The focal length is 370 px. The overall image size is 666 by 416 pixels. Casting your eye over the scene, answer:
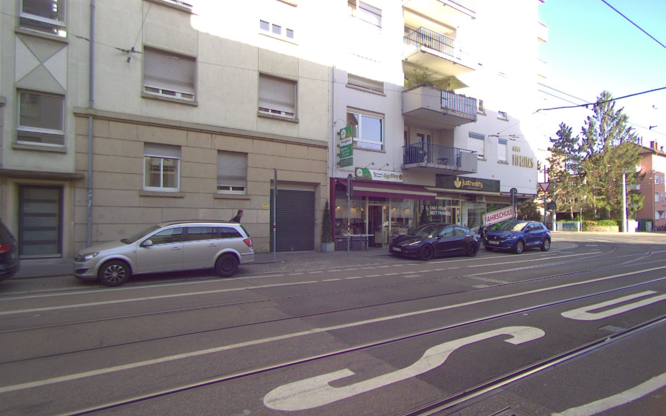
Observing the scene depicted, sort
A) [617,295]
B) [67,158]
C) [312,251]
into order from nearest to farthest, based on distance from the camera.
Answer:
[617,295], [67,158], [312,251]

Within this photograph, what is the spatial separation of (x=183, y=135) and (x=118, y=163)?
2307 millimetres

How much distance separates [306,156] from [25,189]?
31.6 feet

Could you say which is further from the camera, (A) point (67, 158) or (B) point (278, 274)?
(A) point (67, 158)

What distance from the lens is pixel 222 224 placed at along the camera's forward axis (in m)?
10.5

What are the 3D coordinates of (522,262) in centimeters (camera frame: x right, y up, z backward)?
(630, -174, -1193)

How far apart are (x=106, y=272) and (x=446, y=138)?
1845 cm

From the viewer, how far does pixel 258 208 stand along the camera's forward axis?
14945 millimetres

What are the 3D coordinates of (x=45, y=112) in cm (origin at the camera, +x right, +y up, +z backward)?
(-1069, 341, -1394)

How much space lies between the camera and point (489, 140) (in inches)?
913

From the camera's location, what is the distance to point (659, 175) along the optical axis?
58823 millimetres

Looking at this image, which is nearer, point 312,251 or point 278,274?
point 278,274

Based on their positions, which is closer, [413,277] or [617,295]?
[617,295]

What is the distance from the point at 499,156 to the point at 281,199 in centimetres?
1566

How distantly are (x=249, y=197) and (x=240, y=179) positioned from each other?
2.46ft

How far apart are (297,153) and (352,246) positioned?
487cm

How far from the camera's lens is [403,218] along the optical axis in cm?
2089

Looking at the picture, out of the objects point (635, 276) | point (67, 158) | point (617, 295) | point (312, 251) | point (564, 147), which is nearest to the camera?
point (617, 295)

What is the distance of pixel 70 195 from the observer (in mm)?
11725

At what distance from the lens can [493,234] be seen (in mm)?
17756

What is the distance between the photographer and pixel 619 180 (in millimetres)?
51477

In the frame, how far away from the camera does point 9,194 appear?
431 inches

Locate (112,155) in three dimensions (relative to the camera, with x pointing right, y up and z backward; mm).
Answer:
(-7268, 1659, -12310)
